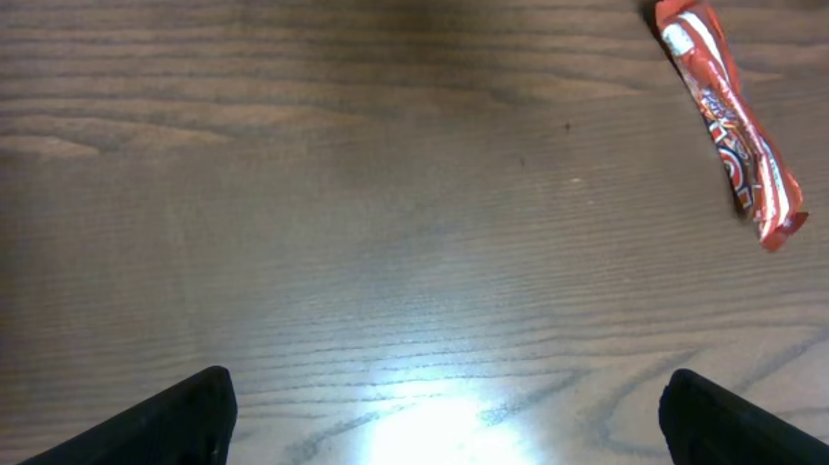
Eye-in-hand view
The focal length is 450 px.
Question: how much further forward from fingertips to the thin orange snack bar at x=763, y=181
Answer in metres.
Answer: 0.226 m

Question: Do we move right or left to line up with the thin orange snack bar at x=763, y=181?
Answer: right

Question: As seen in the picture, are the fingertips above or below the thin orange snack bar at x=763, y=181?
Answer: below

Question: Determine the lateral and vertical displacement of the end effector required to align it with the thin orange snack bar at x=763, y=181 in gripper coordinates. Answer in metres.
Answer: 0.223 m right / 0.030 m down

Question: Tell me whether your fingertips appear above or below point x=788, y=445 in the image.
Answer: above

